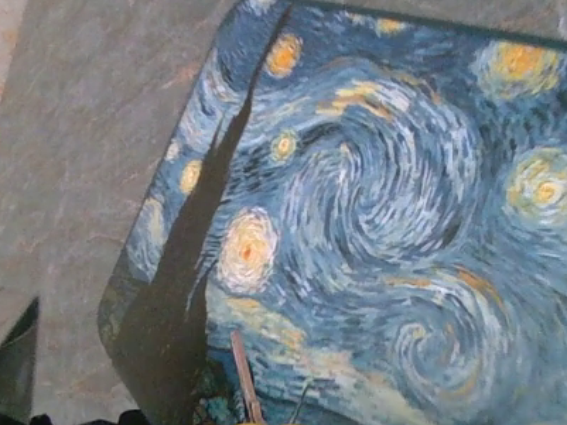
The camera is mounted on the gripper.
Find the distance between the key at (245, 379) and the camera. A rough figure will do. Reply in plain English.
The depth is 0.14 m.

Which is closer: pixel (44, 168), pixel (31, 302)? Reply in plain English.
That would be pixel (31, 302).

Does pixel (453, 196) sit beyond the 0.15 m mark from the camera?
no

